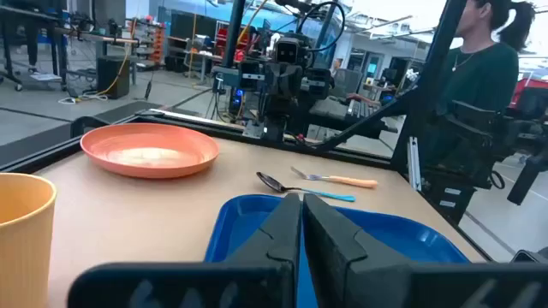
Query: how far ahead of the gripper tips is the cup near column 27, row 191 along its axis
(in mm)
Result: 129 millimeters
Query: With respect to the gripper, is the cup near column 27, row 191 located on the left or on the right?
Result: Left
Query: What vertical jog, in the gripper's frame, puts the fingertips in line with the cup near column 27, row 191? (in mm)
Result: Down: 60 millimeters
